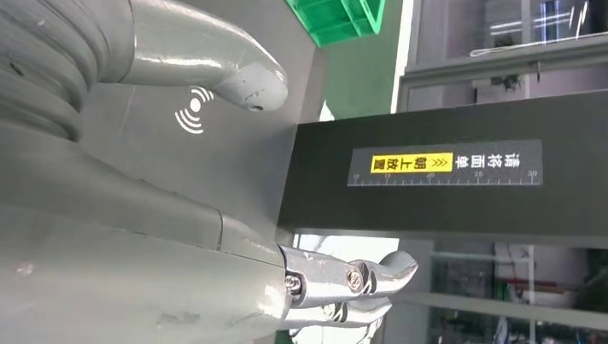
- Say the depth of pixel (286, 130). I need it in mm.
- Around 437 mm.
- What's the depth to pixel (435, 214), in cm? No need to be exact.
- Close to 33 cm.
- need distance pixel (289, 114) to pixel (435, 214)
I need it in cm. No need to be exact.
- Straight line: 21 cm.
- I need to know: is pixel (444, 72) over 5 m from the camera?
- No.
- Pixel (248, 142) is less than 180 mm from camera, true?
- No.
